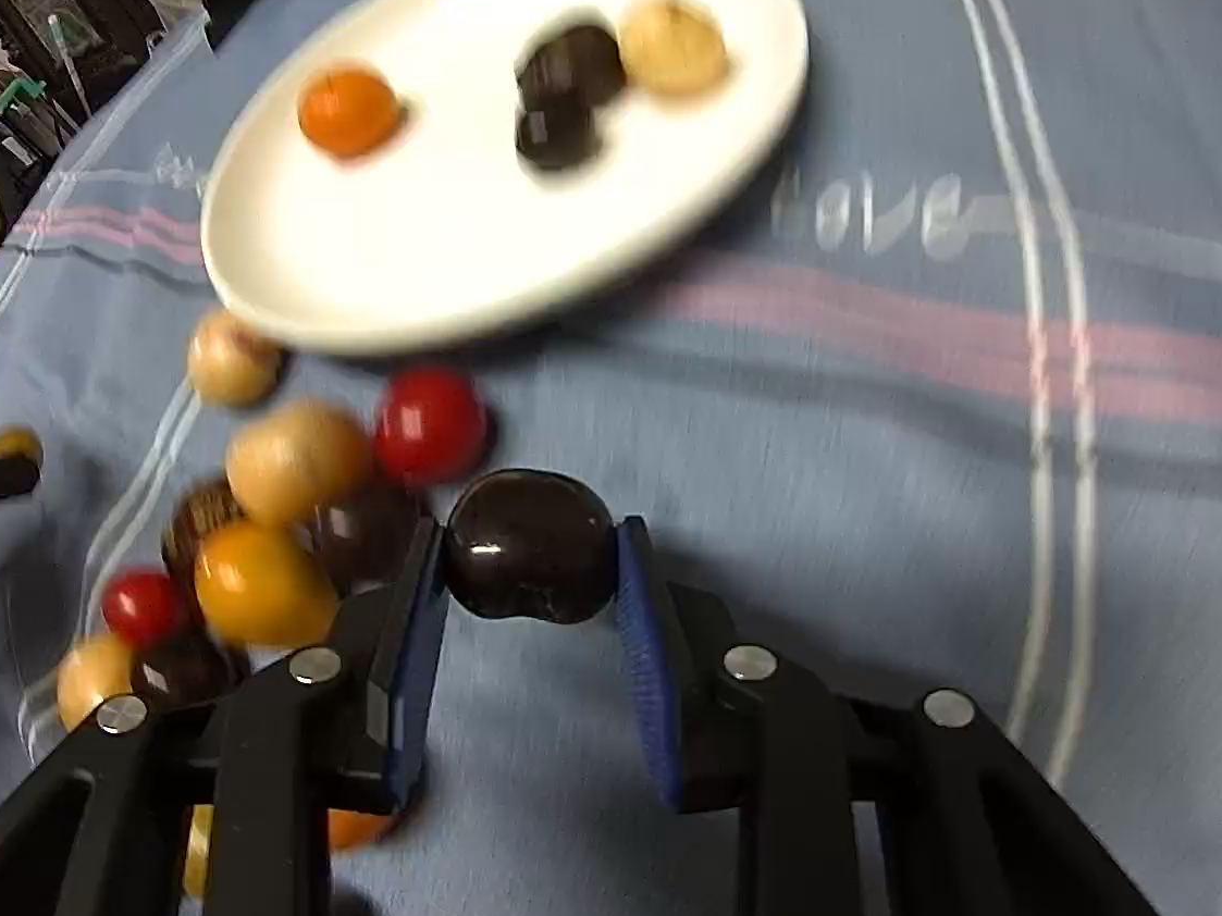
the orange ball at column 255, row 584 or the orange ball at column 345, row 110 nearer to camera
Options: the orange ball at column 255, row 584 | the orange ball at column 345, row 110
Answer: the orange ball at column 255, row 584
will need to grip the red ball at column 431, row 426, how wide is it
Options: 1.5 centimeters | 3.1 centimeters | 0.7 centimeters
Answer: 3.1 centimeters
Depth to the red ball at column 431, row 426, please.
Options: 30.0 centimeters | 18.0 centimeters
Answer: 18.0 centimeters
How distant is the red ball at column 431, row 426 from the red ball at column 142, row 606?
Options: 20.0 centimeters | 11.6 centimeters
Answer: 11.6 centimeters
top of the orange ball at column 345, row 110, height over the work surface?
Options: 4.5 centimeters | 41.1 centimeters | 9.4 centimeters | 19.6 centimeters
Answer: 4.5 centimeters
